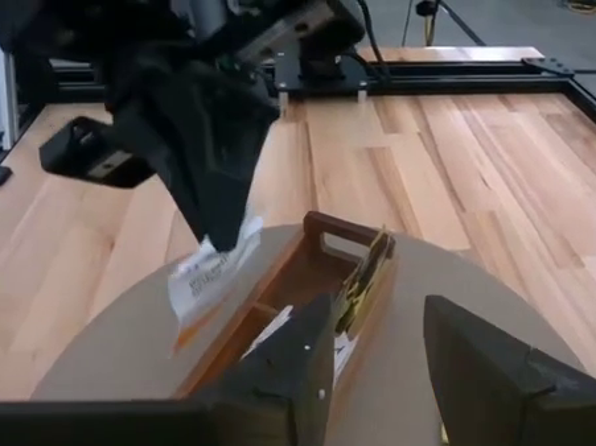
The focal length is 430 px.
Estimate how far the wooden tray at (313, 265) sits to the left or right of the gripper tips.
3.4 centimeters left

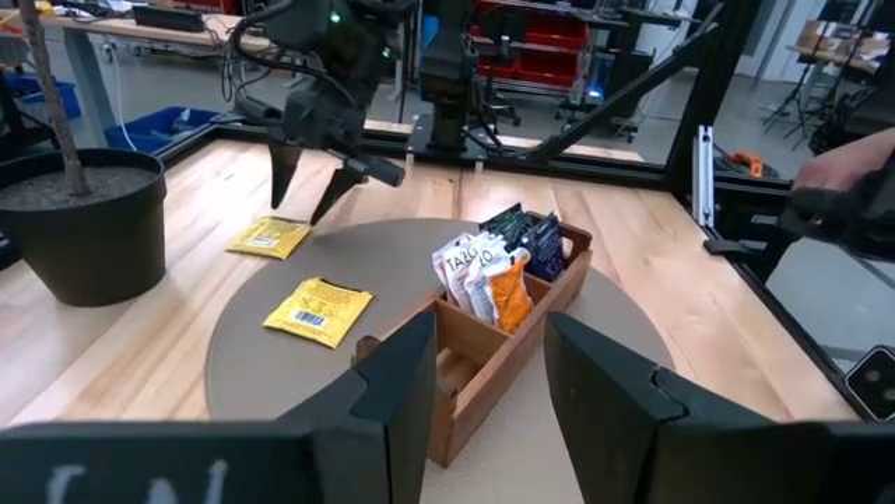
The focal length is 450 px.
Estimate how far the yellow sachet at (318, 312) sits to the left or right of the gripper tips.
12.3 centimeters left

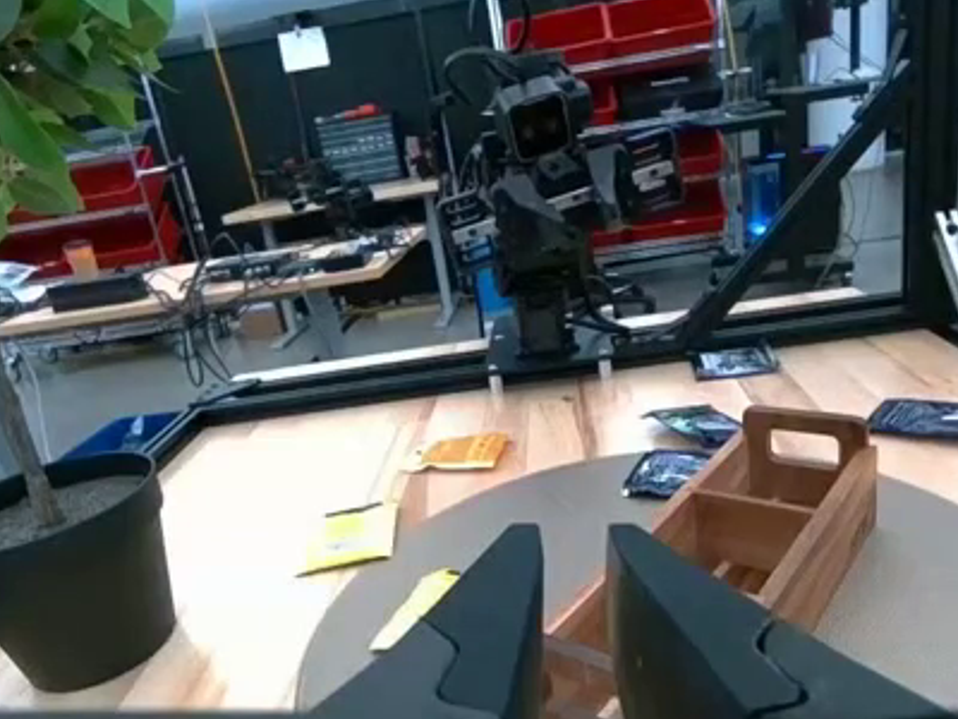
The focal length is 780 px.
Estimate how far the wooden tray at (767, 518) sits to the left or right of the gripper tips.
12.2 centimeters right

